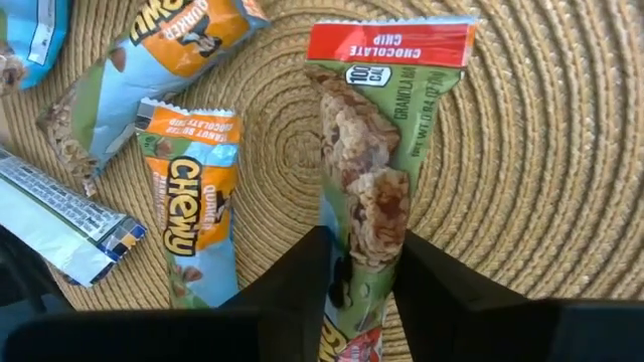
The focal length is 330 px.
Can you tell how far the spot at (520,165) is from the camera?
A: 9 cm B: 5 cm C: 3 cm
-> A
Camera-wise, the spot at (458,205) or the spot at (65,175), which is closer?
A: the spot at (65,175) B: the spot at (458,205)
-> B
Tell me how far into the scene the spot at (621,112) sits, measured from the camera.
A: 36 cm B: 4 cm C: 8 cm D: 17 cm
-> C
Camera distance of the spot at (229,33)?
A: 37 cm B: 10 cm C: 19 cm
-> B
